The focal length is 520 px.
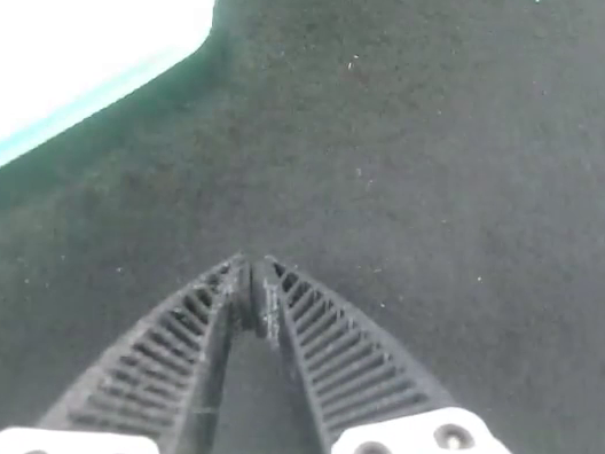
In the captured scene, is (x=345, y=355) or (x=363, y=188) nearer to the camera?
(x=345, y=355)

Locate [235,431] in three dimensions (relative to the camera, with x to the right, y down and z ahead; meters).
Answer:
(-0.019, 0.059, 0.154)

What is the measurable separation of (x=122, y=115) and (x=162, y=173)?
2.5 centimetres

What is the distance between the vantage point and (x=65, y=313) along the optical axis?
0.153 metres

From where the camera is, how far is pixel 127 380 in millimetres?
93

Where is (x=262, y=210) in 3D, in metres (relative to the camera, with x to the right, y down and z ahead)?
(-0.013, -0.006, 0.175)

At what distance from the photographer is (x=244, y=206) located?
0.570 feet

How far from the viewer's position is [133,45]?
171 mm

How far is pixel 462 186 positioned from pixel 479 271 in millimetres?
32

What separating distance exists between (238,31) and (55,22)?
0.063 m

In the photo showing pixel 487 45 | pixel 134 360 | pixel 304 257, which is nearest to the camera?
pixel 134 360

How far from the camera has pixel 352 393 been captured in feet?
0.304

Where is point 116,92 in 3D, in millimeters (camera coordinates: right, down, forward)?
(-61, -44, 168)

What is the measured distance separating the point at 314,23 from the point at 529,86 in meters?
0.093

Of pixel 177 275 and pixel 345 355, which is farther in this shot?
pixel 177 275

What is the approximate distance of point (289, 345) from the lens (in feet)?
0.359

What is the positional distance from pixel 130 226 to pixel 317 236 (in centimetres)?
6.1

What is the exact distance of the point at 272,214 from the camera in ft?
0.573

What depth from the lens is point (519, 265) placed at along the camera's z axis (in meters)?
0.187

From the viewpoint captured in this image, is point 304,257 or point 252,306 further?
point 304,257

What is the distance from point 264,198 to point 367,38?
0.082 m

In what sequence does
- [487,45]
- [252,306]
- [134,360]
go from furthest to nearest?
[487,45] → [252,306] → [134,360]

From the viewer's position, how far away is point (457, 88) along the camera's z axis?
0.206 m
